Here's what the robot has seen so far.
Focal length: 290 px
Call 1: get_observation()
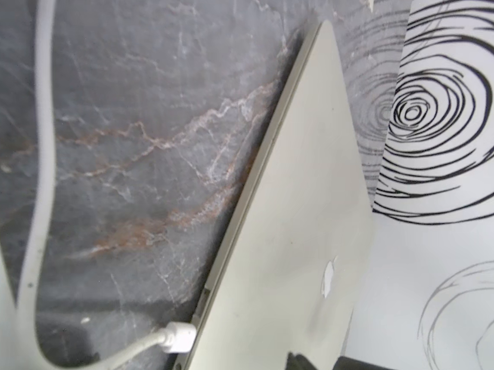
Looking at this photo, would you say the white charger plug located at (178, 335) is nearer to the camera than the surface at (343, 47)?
yes
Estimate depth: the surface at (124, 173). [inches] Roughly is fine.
4 inches
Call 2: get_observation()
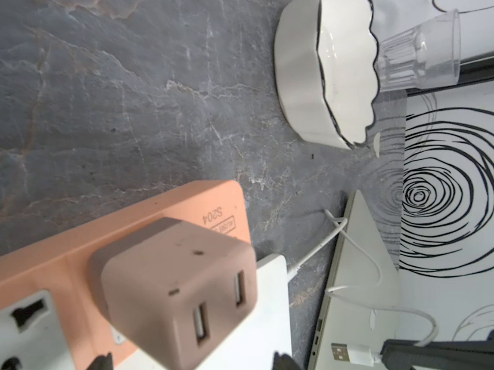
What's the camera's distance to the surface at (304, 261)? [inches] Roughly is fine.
12 inches
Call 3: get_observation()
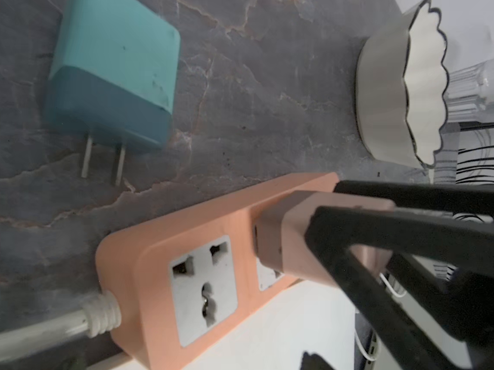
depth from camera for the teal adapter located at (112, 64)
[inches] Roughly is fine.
4 inches
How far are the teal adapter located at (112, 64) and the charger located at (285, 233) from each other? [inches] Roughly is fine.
4 inches
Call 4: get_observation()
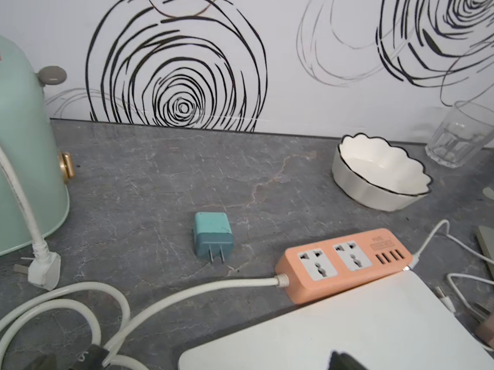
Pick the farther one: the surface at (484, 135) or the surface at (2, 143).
the surface at (484, 135)
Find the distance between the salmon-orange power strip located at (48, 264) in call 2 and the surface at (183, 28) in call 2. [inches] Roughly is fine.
6 inches
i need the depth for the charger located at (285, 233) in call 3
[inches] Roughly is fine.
5 inches
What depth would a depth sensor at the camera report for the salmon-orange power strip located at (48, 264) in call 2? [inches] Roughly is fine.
3 inches
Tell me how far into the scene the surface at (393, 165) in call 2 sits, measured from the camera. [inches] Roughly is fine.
23 inches
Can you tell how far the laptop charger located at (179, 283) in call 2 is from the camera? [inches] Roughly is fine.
3 inches
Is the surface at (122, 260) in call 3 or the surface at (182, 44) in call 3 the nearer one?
the surface at (122, 260) in call 3
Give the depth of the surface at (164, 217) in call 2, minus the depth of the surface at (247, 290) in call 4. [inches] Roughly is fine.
-8 inches
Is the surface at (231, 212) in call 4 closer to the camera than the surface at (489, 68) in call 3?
yes
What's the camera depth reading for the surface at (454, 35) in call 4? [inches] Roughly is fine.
24 inches
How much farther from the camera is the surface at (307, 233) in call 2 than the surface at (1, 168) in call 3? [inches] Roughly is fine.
9 inches
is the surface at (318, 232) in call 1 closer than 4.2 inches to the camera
no
